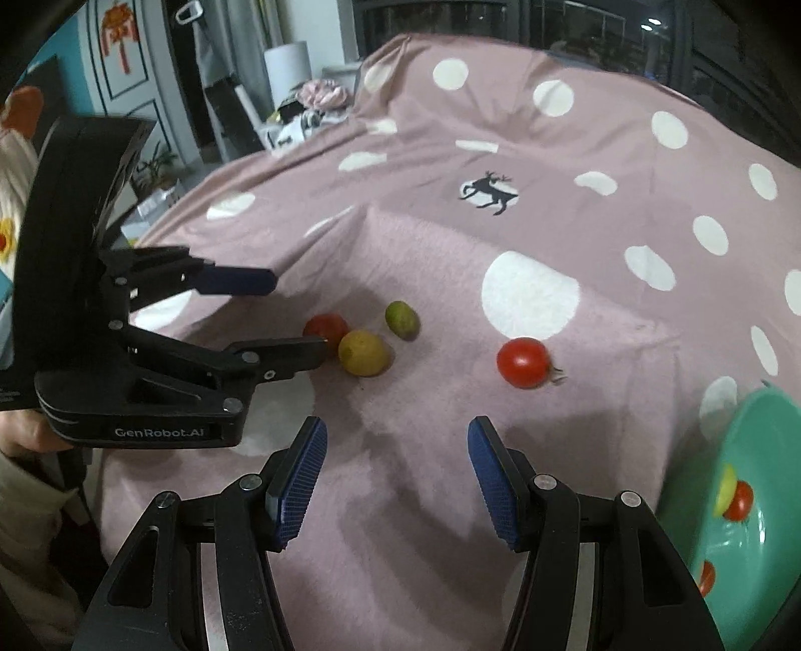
### Given that the green fruit located at [401, 319] won't move, must the red tomato located at [524, 360] go left or right to reach it?
left

### Would the robot find the green fruit located at [401, 319] narrow enough for its fingers, which open to 40 mm?
Yes

